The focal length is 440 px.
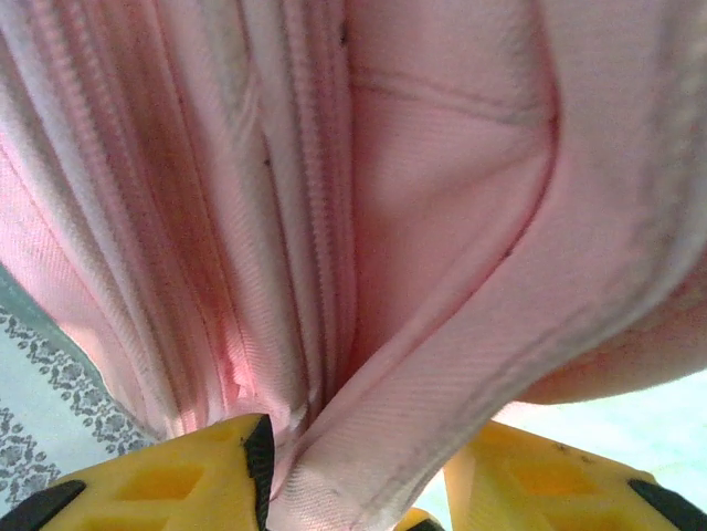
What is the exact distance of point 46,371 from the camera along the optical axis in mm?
750

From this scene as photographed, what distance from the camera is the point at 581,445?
0.21 metres

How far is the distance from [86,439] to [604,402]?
80.9 centimetres

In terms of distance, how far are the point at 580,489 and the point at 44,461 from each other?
2.808 ft

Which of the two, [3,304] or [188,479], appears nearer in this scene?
[188,479]

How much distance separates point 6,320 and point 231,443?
90.2cm

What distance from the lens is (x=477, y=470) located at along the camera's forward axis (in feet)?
0.27

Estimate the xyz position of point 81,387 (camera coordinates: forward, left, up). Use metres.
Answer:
(0.759, 0.481, -0.207)

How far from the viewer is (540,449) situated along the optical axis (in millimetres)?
84

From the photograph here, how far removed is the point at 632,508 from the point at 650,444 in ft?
0.47

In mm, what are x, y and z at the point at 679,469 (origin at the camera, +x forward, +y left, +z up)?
(179, -136, -83)

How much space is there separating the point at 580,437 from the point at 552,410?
18 mm

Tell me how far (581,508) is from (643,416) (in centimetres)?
13.8

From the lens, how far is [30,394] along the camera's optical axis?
2.374ft

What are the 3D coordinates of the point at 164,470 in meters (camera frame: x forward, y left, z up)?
(0.078, 0.034, -0.036)

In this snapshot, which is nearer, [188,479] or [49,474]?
[188,479]

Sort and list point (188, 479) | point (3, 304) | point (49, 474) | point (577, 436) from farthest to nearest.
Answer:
point (3, 304) > point (49, 474) > point (577, 436) > point (188, 479)

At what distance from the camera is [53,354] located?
2.517 ft

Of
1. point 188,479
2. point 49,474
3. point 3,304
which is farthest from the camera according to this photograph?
point 3,304

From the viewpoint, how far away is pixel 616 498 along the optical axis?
7.1cm

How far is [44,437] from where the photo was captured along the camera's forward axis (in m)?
0.70

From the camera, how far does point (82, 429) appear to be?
0.73m

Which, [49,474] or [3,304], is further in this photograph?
[3,304]
